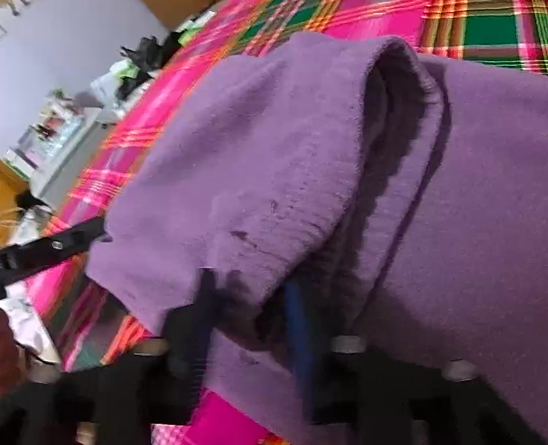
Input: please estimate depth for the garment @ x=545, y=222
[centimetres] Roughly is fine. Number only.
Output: 10
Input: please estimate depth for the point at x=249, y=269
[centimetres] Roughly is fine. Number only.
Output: 13
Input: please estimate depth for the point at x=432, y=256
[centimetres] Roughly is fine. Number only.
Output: 13
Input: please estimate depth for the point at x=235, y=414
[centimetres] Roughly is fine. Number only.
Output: 14
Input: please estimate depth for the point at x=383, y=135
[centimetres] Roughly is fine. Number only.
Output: 15
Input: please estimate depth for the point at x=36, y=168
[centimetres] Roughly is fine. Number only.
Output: 125
